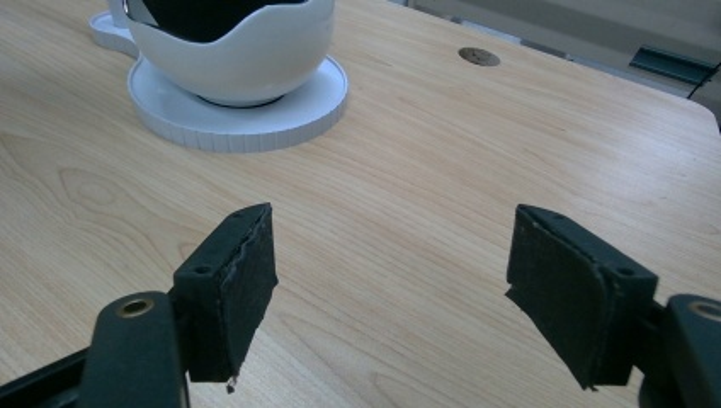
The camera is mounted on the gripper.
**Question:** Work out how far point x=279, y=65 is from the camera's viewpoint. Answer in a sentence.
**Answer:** Point x=279, y=65 appears at a camera distance of 0.226 m.

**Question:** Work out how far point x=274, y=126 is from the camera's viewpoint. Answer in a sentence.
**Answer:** Point x=274, y=126 appears at a camera distance of 0.254 m.

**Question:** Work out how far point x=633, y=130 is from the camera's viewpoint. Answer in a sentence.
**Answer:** Point x=633, y=130 appears at a camera distance of 0.345 m.

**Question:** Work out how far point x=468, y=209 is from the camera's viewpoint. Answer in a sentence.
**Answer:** Point x=468, y=209 appears at a camera distance of 0.240 m.

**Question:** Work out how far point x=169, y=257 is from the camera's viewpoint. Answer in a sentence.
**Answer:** Point x=169, y=257 appears at a camera distance of 0.186 m.

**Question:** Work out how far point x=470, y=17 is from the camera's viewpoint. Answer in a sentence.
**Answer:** Point x=470, y=17 appears at a camera distance of 1.304 m.

